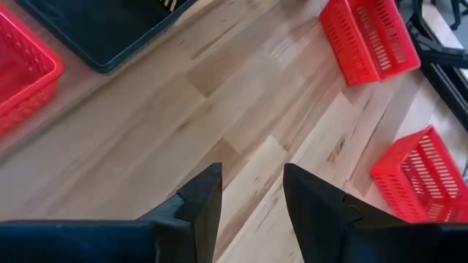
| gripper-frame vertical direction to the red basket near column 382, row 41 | up |
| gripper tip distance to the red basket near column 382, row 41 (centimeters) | 43.1 |
